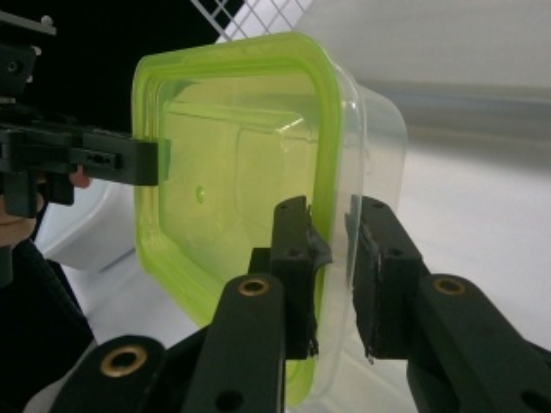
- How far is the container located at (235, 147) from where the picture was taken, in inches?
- 7 in
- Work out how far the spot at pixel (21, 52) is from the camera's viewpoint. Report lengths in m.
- 0.23 m
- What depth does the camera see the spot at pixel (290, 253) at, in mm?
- 76 mm
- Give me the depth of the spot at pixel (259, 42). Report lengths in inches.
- 5 in
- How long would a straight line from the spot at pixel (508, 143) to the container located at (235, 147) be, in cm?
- 16 cm
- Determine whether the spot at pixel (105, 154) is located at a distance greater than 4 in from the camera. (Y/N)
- Y
